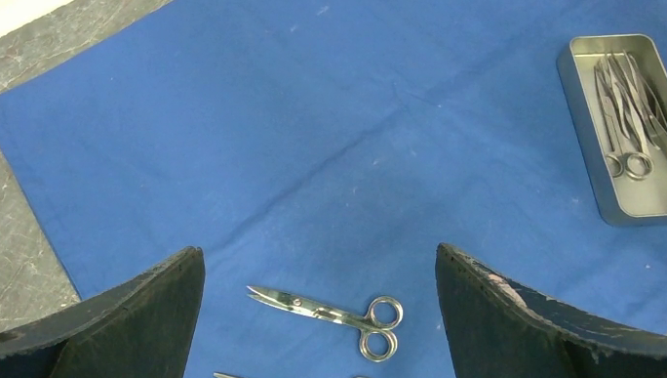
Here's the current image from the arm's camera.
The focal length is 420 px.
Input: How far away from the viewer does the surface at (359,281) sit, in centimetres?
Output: 37.7 centimetres
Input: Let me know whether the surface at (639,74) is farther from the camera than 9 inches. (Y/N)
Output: Y
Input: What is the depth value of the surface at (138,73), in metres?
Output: 0.468 metres
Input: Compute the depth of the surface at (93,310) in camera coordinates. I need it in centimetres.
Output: 8.7 centimetres
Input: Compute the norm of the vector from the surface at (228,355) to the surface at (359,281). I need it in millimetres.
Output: 129 millimetres
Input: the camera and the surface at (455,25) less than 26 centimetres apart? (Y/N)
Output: N
